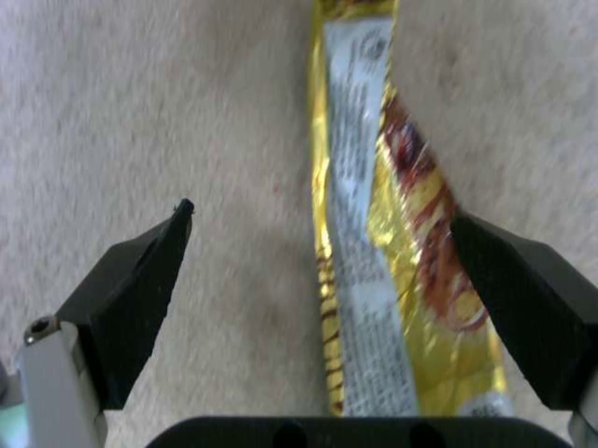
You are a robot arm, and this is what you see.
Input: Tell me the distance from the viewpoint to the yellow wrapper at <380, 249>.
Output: Approx. 0.149 m
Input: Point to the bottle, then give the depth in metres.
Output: There isn't a bottle in this view.
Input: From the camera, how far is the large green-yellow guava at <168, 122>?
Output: I can't find the large green-yellow guava in this picture.
